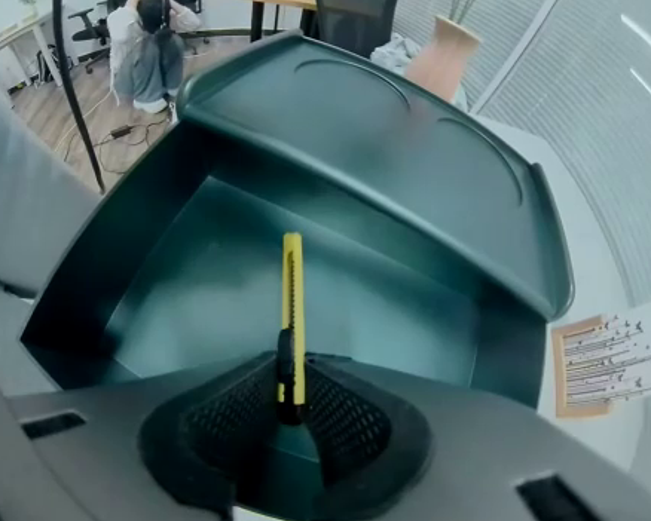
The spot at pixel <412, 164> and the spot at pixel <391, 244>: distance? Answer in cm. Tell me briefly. It's about 5.3 cm.
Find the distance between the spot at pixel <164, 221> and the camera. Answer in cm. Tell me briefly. About 11.6 cm.
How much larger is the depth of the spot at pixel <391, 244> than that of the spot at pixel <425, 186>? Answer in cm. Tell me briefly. Approximately 3.9 cm.
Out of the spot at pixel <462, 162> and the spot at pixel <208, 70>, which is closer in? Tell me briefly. The spot at pixel <208, 70> is closest.
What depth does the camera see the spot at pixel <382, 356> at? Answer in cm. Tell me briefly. Estimated at 13.4 cm.
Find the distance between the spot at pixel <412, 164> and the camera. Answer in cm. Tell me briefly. Maybe 11.2 cm.
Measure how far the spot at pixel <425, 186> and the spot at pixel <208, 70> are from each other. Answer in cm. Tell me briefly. My estimate is 12.9 cm.
